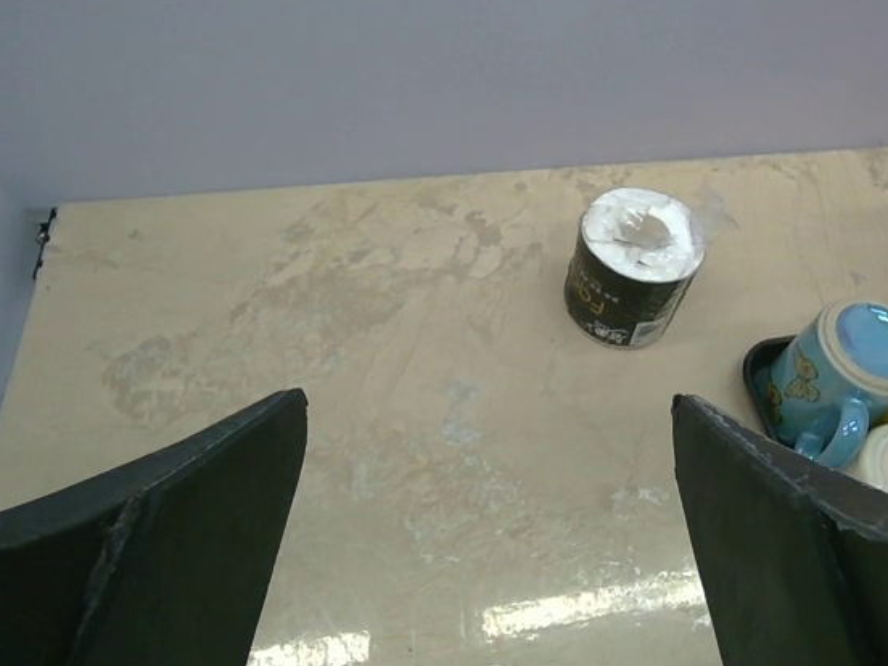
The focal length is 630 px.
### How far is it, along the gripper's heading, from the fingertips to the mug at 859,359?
Looks like 17.9 centimetres.

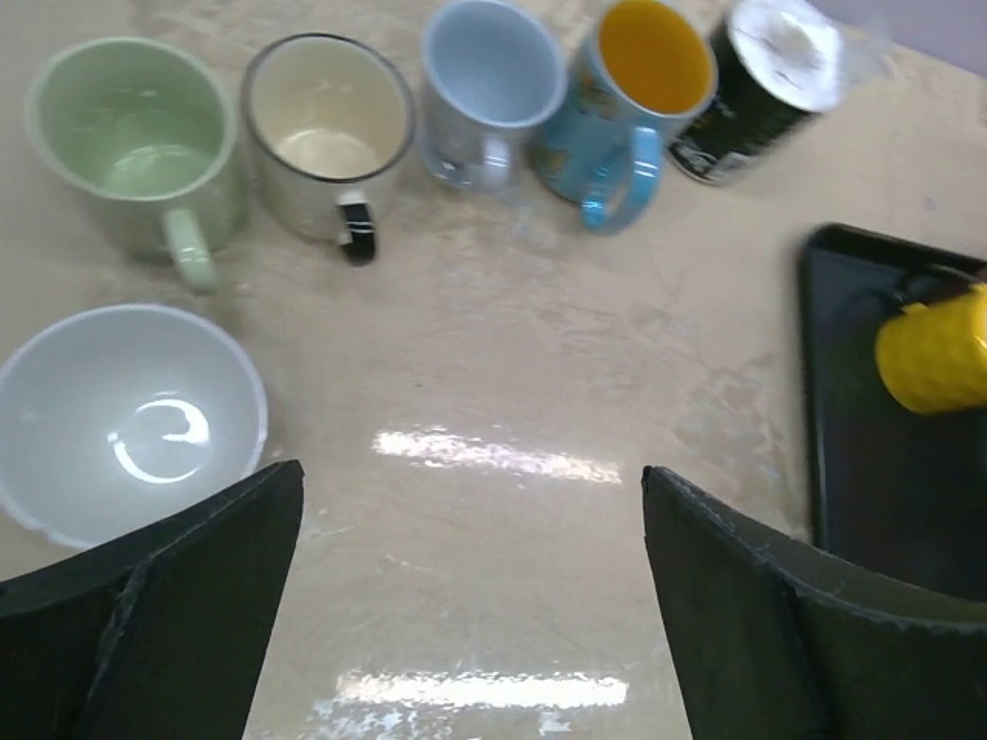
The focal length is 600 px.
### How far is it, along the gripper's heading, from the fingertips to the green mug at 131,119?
Looks like 23.0 centimetres.

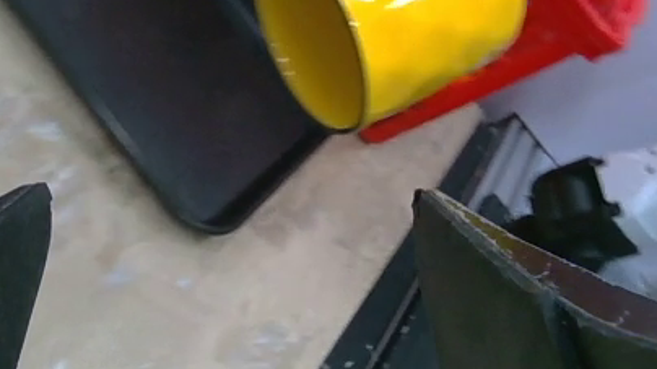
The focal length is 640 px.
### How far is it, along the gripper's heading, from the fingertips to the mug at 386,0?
Looks like 9.7 centimetres.

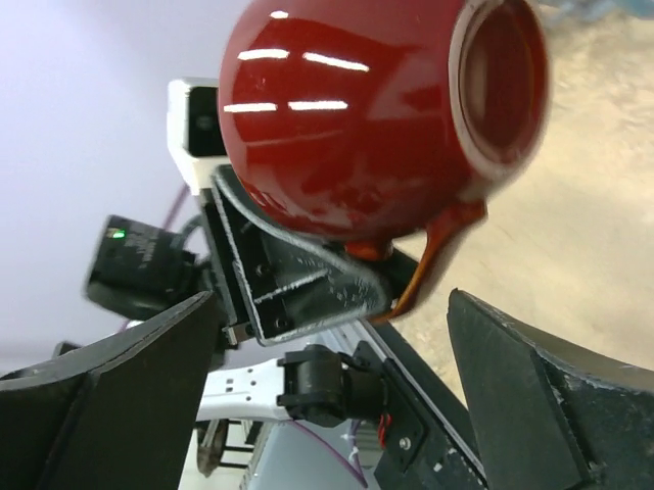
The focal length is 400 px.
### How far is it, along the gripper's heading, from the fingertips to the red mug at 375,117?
Looks like 1.7 centimetres.

